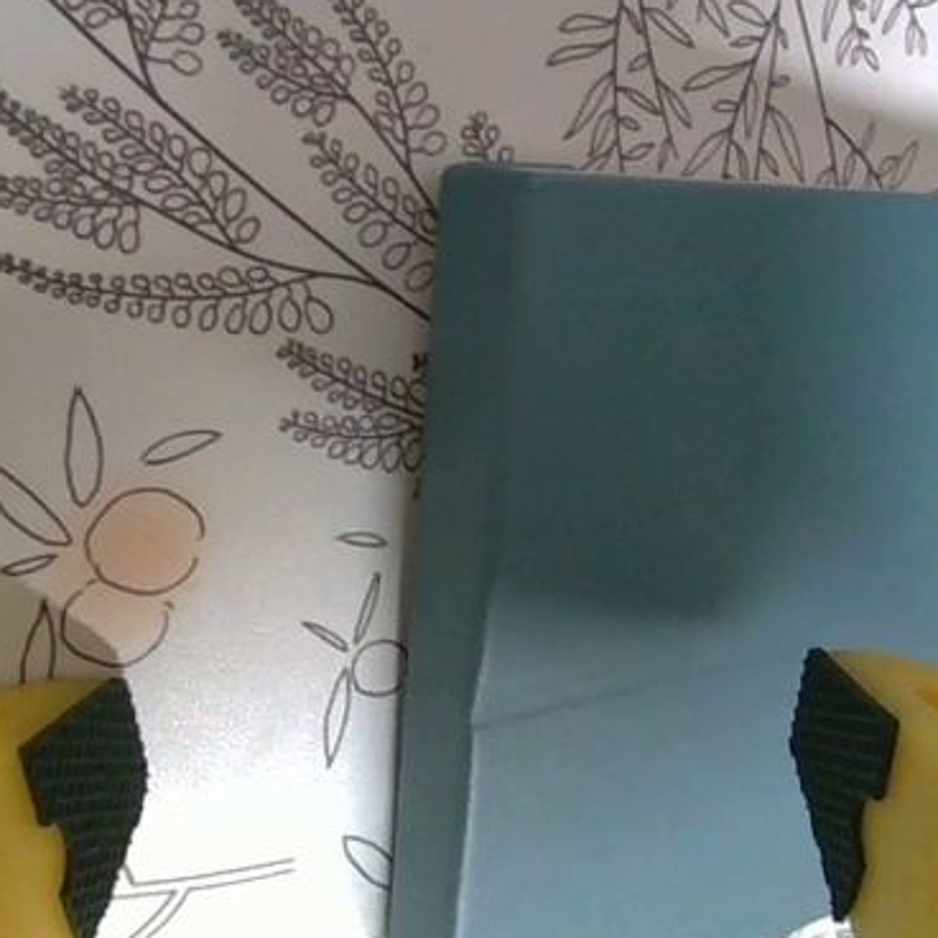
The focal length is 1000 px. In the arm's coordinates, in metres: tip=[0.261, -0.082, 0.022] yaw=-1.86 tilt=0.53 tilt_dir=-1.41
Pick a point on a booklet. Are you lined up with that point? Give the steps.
Booklet: at (816, 490)
Spot straight below the gripper: (461, 698)
Offset right in the image ≈ 0.041 m
Offset up in the image ≈ 0.013 m
Image right, in the arm's axes = (cos(yaw), sin(yaw)) = (cos(-1.86), sin(-1.86)) = (-0.285, -0.958)
Image up, in the arm's axes = (-sin(yaw), cos(yaw)) = (0.958, -0.285)
Move = offset right × image right + offset up × image up = 0.041 × (-0.285, -0.958) + 0.013 × (0.958, -0.285) = (0.001, -0.043) m
Target = tip + move = (0.261, -0.082) + (0.001, -0.043) = (0.262, -0.125) m
Distance to move = √(0.001² + (-0.043)²) = 0.043 m
Lined up (within 0.02 m)? 0.043 ≥ 0.02, so no
